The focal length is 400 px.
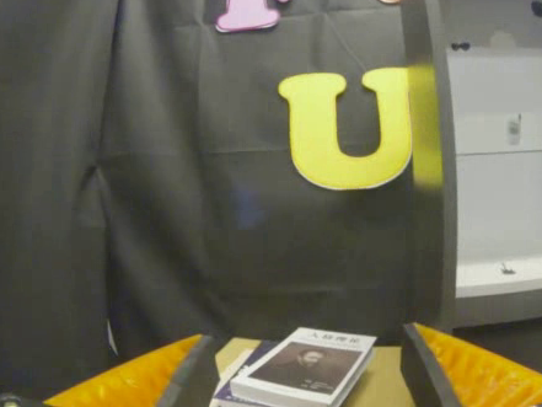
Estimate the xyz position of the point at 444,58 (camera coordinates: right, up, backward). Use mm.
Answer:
(190, 177, -372)

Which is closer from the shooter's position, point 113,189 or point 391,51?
point 391,51

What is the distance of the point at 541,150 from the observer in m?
0.610

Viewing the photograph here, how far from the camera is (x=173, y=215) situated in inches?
41.86

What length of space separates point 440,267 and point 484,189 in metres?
0.325

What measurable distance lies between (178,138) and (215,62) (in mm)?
265

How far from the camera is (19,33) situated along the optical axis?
754 mm

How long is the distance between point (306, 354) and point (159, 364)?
65.2 cm

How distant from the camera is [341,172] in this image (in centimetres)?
95.2

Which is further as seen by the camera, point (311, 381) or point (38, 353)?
point (38, 353)

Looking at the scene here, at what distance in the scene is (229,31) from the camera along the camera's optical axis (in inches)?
40.03

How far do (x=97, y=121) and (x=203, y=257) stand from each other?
0.539 metres

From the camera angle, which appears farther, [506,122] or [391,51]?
[391,51]

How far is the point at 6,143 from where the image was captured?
76.7cm

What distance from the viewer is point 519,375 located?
99 millimetres

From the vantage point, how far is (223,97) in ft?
3.363

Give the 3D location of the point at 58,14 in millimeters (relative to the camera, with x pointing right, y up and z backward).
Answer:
(-617, 567, -863)
